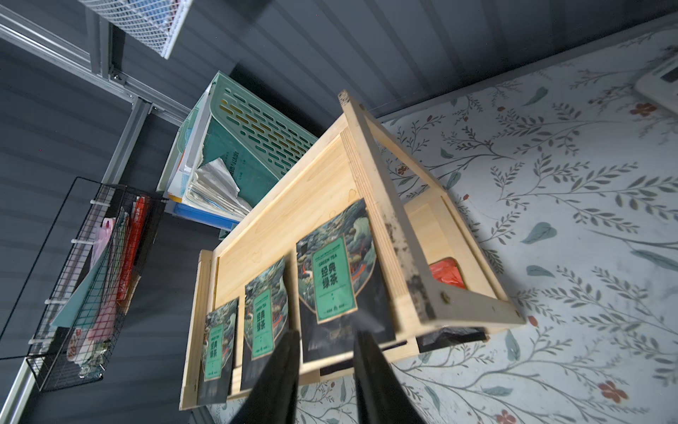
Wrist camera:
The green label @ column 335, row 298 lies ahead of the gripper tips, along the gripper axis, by 5.8 centimeters.
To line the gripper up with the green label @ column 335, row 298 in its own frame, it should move 0.4 centimeters to the right and 3.7 centimeters down.
